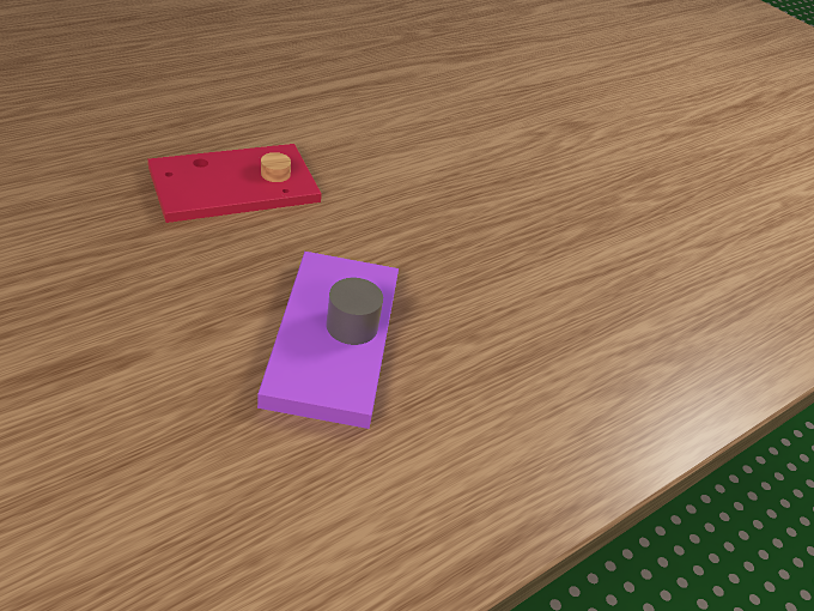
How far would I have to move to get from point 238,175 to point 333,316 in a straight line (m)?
0.174

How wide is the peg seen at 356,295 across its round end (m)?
0.031

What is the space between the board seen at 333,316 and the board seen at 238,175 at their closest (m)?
0.063

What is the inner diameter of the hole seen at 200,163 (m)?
0.011

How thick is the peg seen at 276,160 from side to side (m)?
0.022

